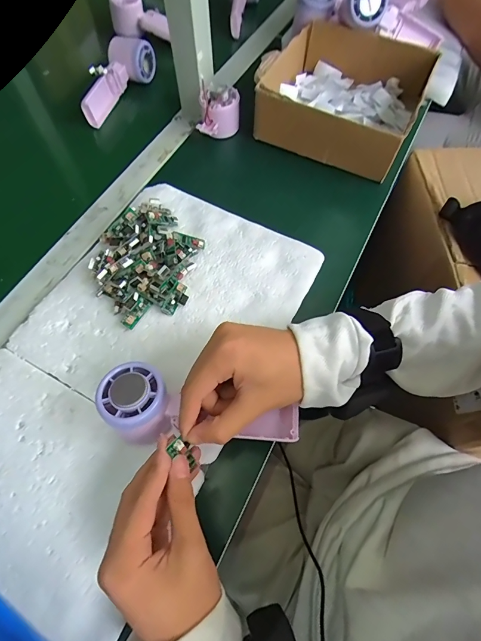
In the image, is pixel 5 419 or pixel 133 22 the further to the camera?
pixel 133 22

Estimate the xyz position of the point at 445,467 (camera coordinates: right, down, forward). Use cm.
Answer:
(22.9, 16.4, 39.5)

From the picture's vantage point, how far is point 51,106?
2.477ft

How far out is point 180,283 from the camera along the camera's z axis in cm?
39.1

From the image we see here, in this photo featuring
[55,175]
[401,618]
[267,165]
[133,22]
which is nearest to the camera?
[401,618]

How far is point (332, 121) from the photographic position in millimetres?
438

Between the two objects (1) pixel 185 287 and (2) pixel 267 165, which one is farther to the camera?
(2) pixel 267 165

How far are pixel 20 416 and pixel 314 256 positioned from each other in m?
0.349

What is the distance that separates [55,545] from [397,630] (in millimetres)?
282

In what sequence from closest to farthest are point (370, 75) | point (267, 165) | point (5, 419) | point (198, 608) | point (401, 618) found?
point (198, 608) → point (401, 618) → point (5, 419) → point (267, 165) → point (370, 75)

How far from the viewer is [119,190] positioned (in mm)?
475

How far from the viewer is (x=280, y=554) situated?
408 millimetres

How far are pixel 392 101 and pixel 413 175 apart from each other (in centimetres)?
11.2

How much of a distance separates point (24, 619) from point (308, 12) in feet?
2.513

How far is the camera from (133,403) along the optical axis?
28.1 cm

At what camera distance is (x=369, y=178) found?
477 mm

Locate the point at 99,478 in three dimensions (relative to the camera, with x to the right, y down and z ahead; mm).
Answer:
(-121, 136, 305)

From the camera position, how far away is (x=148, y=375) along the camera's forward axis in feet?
0.971

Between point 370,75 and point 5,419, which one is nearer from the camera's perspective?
point 5,419

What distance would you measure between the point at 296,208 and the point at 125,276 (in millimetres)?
233

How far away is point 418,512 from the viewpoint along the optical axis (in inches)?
12.49

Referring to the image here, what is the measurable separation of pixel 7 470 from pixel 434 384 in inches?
15.49

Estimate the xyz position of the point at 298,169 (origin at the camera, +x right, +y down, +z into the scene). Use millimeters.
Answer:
(81, -209, 489)
